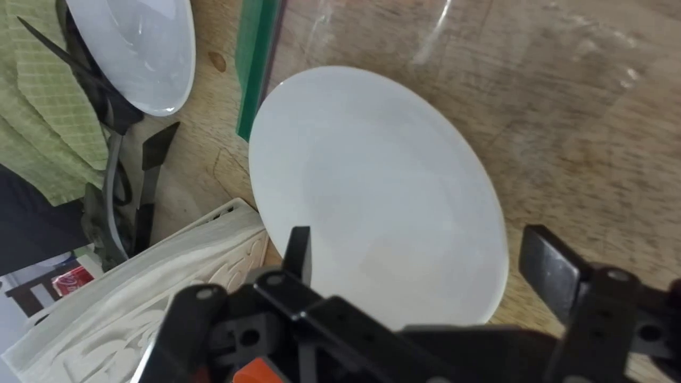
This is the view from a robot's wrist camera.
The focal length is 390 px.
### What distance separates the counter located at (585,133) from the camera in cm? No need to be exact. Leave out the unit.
15

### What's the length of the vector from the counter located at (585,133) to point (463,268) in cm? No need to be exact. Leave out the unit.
8

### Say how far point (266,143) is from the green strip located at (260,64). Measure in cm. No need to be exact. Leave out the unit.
5

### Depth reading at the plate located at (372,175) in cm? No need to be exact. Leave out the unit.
22

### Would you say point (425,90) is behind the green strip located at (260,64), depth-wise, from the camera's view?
No

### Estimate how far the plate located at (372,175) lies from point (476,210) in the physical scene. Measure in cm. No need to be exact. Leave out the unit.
6

